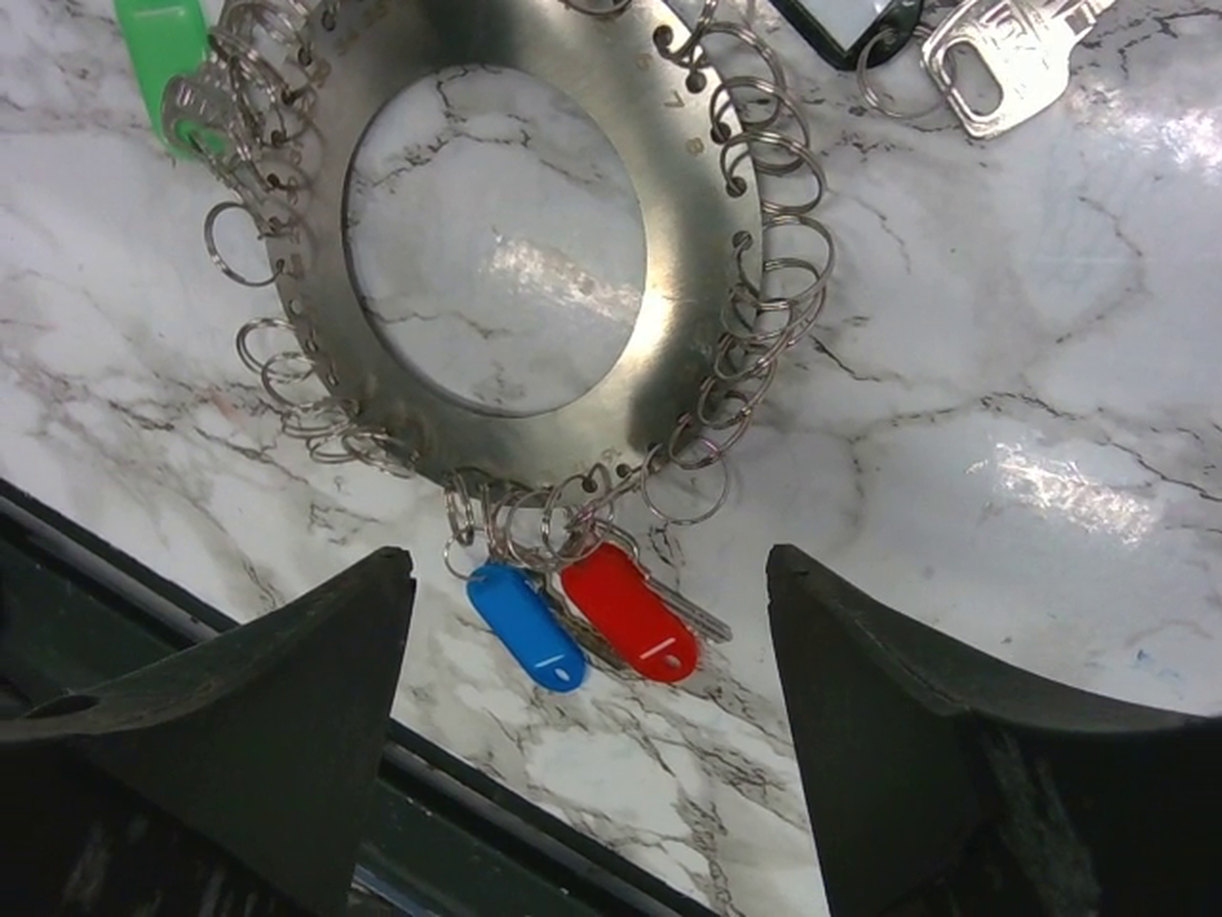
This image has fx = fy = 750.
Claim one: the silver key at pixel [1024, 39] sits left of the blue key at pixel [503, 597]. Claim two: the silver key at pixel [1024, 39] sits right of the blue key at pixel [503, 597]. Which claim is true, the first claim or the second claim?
the second claim
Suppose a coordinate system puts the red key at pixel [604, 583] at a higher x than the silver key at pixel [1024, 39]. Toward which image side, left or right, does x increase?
left
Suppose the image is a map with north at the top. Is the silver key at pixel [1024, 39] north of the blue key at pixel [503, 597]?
yes
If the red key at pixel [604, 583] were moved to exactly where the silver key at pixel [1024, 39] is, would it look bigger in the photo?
yes
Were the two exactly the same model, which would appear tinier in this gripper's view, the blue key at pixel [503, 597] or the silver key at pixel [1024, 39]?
the blue key
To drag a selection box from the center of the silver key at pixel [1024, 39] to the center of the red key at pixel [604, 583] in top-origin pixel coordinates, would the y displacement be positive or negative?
positive
